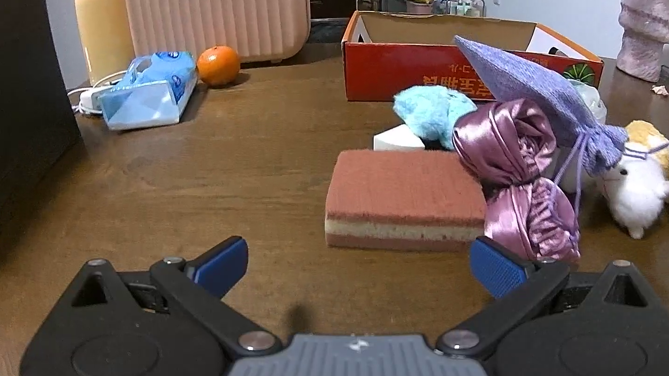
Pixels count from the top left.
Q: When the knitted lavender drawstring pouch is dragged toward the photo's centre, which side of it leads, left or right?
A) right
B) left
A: B
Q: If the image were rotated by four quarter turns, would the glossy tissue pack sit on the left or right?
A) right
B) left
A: B
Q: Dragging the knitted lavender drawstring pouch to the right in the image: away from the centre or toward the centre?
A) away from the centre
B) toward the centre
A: A
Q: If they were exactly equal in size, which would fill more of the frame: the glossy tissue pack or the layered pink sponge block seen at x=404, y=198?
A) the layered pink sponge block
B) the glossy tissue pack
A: A
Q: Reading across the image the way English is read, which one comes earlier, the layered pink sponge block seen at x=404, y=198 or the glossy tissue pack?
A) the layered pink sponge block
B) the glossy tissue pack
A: B
